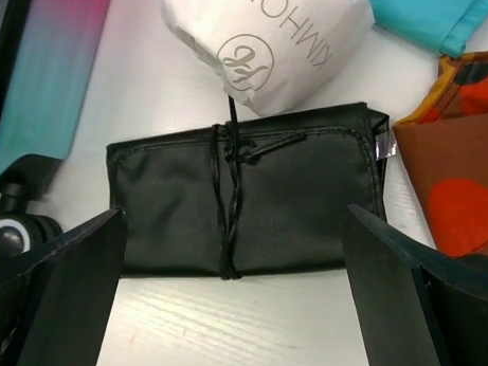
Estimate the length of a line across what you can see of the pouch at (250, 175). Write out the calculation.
Actual size ≈ 12.0 cm
Opposite edges: (244, 121), (263, 273)
Size in the image = √((263 − 244)² + (273 − 121)²) = 153 px
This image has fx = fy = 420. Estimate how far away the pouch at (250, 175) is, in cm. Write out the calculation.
Distance from the camera = focal length × actual size ÷ size in the image = 420 × 12.0 ÷ 153 = 32.9 cm
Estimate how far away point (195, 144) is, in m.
0.35
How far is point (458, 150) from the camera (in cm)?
28.1
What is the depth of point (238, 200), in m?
0.33
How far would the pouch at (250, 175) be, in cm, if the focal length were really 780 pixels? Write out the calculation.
Distance from the camera = focal length × actual size ÷ size in the image = 780 × 12.0 ÷ 153 = 61.2 cm
